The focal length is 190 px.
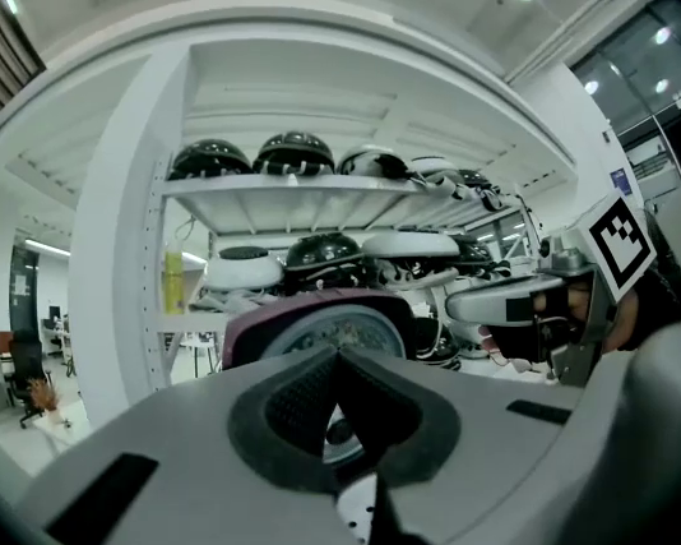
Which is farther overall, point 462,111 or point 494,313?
point 462,111

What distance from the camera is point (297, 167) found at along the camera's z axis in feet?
1.78

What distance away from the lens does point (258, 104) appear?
1070 millimetres

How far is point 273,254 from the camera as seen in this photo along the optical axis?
67.6 cm

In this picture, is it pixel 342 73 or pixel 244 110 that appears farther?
pixel 244 110

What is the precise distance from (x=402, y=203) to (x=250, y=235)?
0.86 m

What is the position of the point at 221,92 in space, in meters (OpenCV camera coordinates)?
(-0.840, -1.251, 0.877)

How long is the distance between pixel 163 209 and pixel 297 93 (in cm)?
129.3

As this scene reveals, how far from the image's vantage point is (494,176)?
8.164 feet

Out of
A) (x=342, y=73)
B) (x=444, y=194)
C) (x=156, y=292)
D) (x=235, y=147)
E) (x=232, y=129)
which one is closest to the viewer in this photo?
(x=156, y=292)

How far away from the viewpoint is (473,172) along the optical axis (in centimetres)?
92.0

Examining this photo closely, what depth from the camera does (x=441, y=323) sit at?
60.3 cm

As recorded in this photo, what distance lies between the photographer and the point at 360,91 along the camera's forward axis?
1.09 m

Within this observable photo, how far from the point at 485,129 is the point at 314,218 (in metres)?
1.84

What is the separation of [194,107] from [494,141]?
3102 millimetres

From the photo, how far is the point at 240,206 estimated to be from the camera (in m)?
0.69

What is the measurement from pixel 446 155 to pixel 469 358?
2.31 meters

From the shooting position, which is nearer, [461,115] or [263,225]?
[263,225]

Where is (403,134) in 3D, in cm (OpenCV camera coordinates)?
(65.5, -137.8, 162.1)

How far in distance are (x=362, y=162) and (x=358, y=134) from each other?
1.27 meters

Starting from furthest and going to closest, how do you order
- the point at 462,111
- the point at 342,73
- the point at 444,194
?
the point at 462,111 > the point at 342,73 > the point at 444,194

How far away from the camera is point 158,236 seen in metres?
0.45

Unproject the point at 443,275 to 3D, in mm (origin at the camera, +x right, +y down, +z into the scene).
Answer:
(354, 14, 628)
